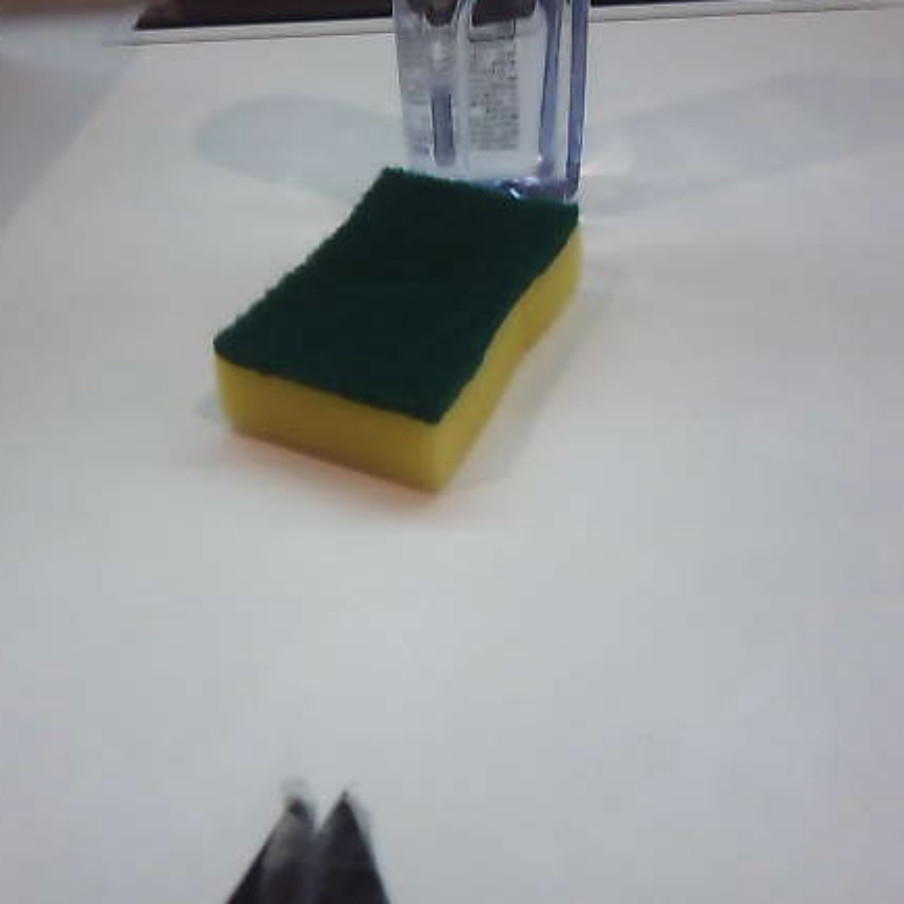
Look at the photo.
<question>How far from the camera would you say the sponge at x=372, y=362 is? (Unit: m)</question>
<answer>Estimated at 0.248 meters.</answer>
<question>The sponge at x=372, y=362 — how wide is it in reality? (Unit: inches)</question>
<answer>2.8 inches wide.</answer>
